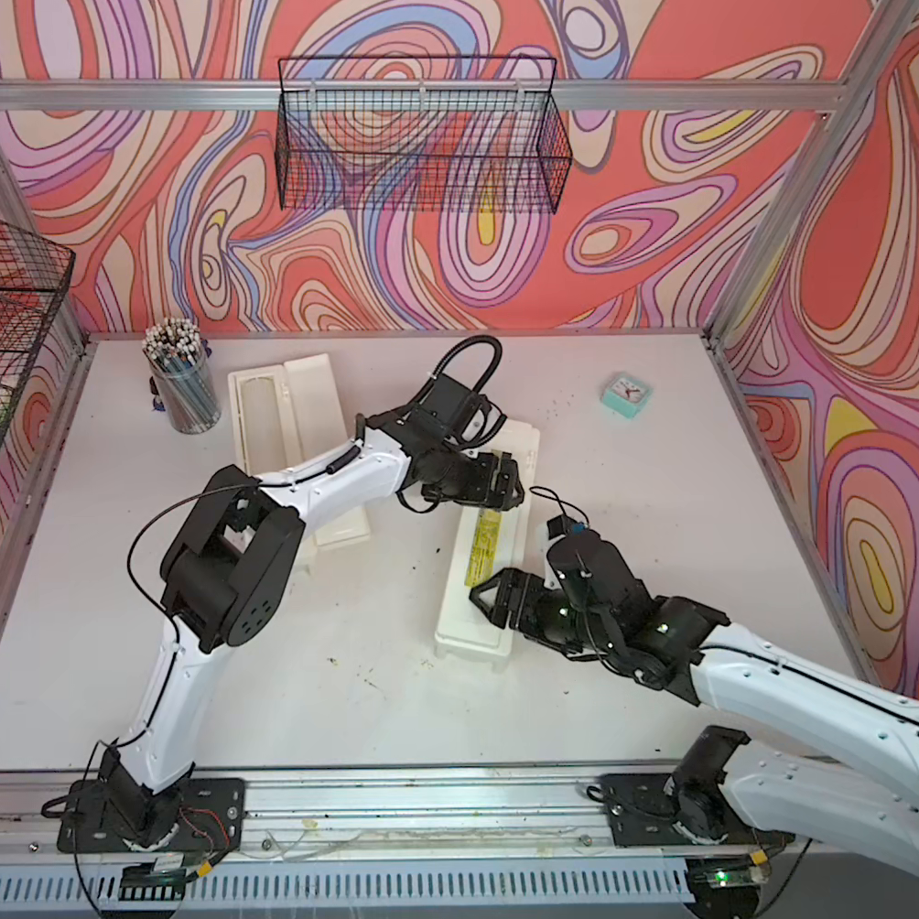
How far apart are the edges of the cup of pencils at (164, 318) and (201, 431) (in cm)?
19.7
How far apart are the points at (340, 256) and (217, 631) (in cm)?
73.8
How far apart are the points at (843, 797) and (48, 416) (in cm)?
116.0
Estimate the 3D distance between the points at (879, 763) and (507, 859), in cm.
41.3
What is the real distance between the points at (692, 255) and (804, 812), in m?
0.85
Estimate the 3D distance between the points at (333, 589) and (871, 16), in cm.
101.2
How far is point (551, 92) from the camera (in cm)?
88.7
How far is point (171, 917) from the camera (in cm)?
69.4
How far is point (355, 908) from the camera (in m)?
0.70
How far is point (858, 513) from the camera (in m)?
0.91
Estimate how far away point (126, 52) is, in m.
0.89
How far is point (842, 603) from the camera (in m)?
0.95
